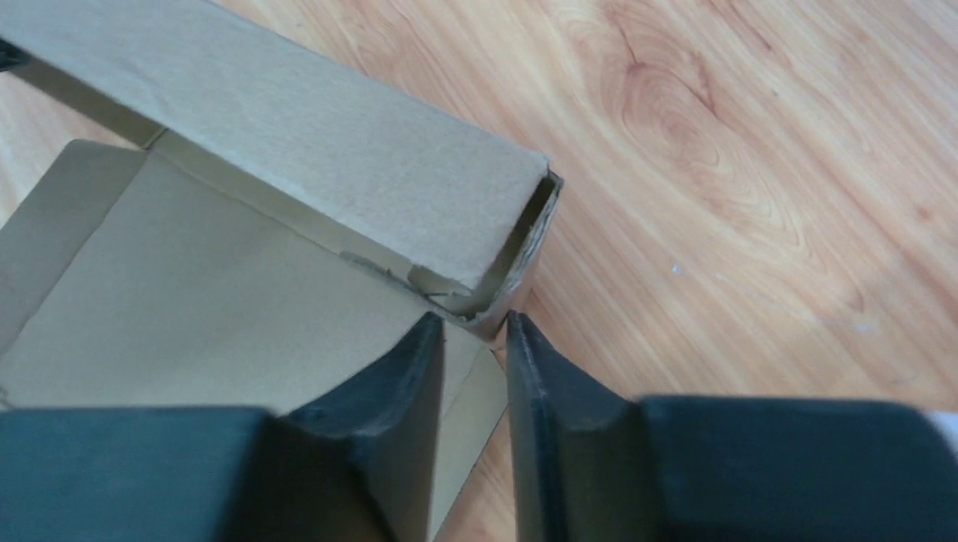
sideways offset the cardboard box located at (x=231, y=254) vs gripper
In mm, please. Use signs: + is right. -109
What distance along the pointing axis separates the jaws from the cardboard box (mm)? 69
